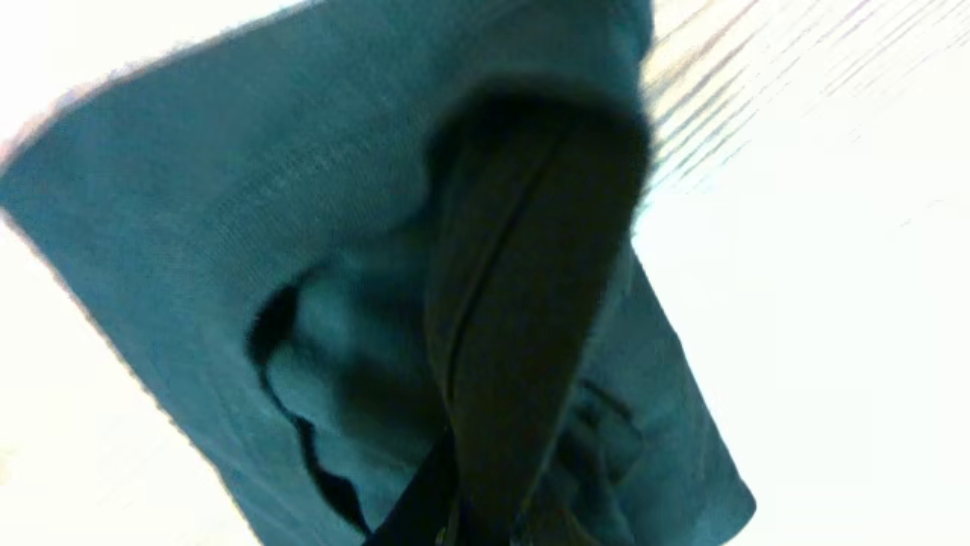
Getting the TCP in line with the dark fabric at (220, 197) takes 3.2 inches left and 1.1 inches up.
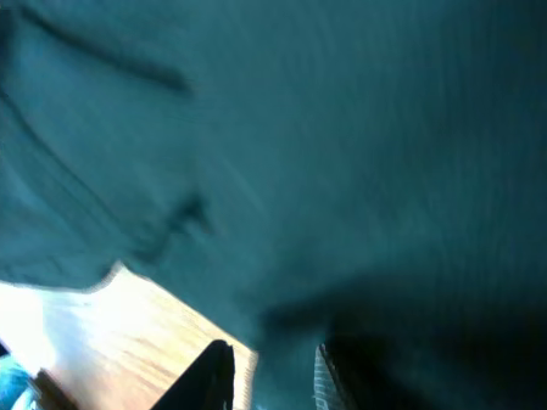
Getting the TCP in line with the dark fabric at (480, 99) takes 1.8 inches right and 2.3 inches up.
